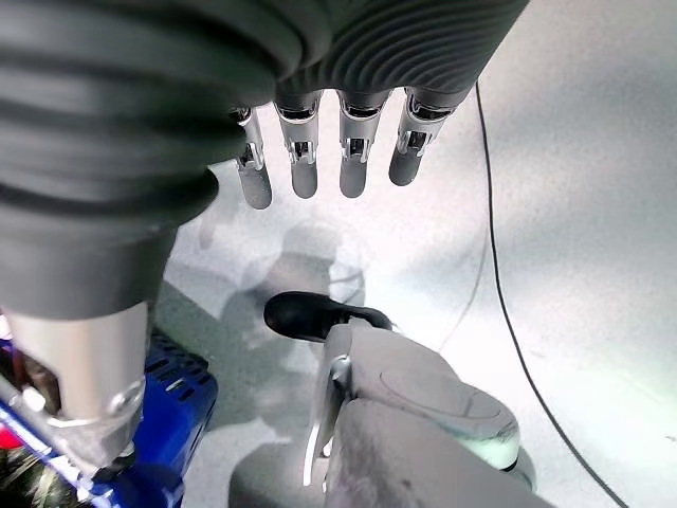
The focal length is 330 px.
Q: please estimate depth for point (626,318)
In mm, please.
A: roughly 542 millimetres
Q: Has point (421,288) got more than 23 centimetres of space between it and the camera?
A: yes
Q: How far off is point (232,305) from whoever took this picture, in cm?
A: roughly 53.1 centimetres
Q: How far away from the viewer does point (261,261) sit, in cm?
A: roughly 53.7 centimetres
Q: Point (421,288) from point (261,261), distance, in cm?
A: roughly 26.1 centimetres
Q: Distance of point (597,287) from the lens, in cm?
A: roughly 54.2 centimetres
